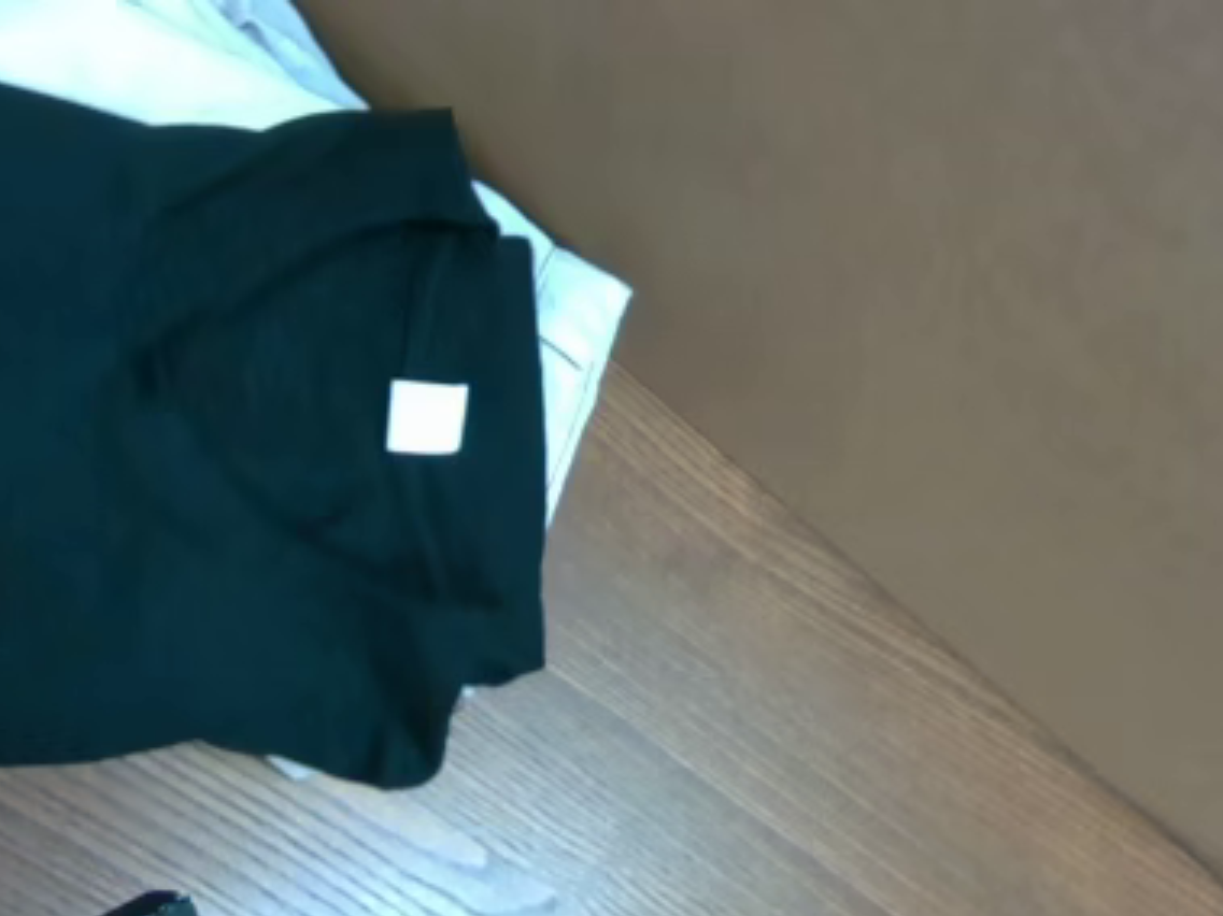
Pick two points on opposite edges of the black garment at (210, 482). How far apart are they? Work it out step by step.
Actual size ≈ 21.4 cm
Edge pixels: (203, 738), (220, 132)
Size in the image = √((220 − 203)² + (738 − 132)²) = 606 px
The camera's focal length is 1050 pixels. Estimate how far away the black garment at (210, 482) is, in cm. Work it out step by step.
Depth = focal length × actual size / size in the image = 1050 × 21.4 / 606 = 37.1 cm
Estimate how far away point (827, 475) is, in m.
0.559
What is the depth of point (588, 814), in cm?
50.1
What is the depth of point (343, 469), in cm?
38.2
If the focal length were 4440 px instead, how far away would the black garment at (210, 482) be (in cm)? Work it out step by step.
Depth = focal length × actual size / size in the image = 4440 × 21.4 / 606 = 156.8 cm
